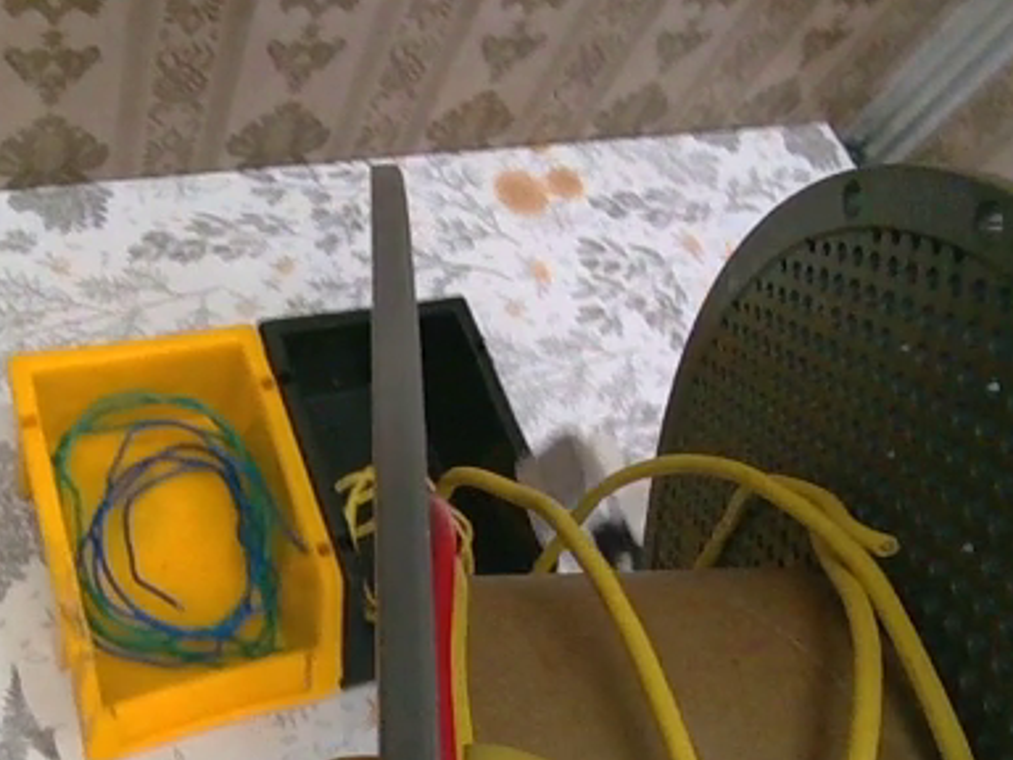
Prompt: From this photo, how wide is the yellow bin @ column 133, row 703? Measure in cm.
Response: 12.0 cm

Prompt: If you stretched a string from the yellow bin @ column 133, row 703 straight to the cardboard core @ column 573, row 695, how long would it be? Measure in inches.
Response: 14.3 in

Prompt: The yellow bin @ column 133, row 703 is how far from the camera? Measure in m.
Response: 0.445 m

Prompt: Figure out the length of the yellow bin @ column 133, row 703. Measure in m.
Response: 0.180 m

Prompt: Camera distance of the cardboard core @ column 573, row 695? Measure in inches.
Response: 4.7 in

